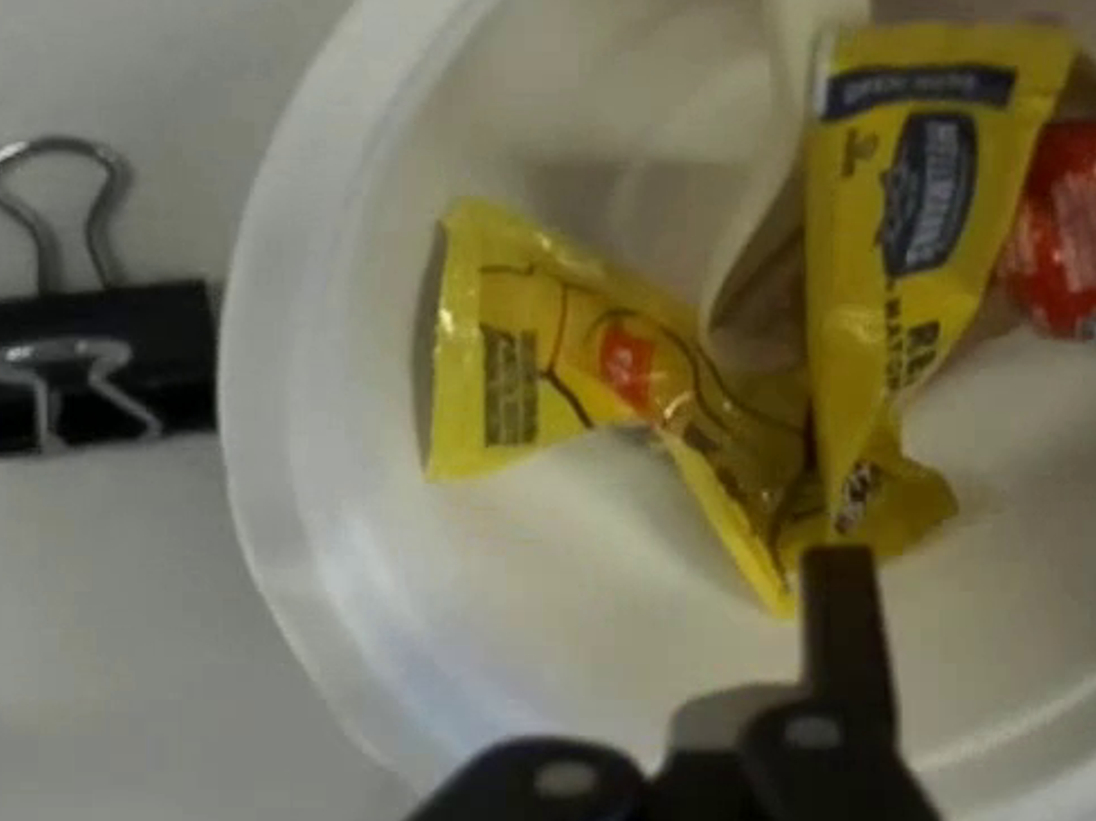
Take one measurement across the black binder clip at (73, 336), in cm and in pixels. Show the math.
Physical size ~ 4.0 cm
Edges: (73, 138), (73, 448)
Apparent size = 448 - 138 = 310 px
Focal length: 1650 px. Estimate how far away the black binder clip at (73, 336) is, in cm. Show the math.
Depth = focal length * physical size / apparent size = 1650 * 4.0 / 310 = 21.3 cm
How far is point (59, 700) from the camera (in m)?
0.242
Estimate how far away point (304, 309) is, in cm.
16.4
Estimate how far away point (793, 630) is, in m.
0.253
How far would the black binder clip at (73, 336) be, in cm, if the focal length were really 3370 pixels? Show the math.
Depth = focal length * physical size / apparent size = 3370 * 4.0 / 310 = 43.5 cm
